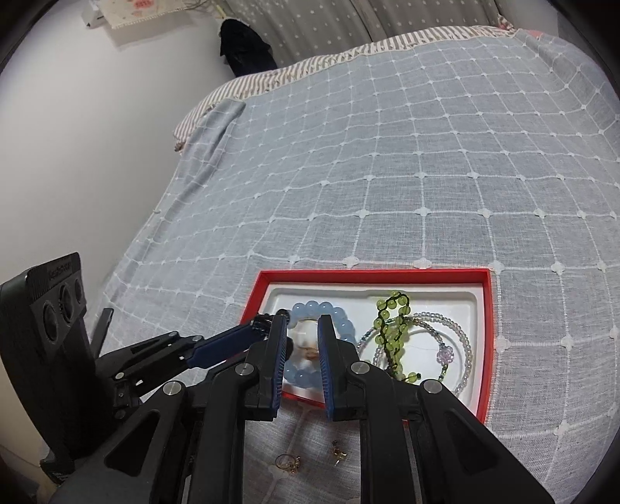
- Estimate how far pixel (x=450, y=113) lies from pixel (x=341, y=158) in the physical scene. (in cm) Roughly is fine.
= 25
- Let me know the depth of pixel (x=388, y=340). (in cm) Roughly is fine.
= 12
- How long would a straight line from pixel (x=143, y=284) to pixel (x=473, y=368) be, in cm? Roughly is fine.
= 60
- Tell me the distance from the viewpoint to pixel (x=351, y=404). (in cm) Roughly is fine.
= 7
- How far back from the lens is pixel (x=178, y=306), in cm? Roughly is fine.
= 34
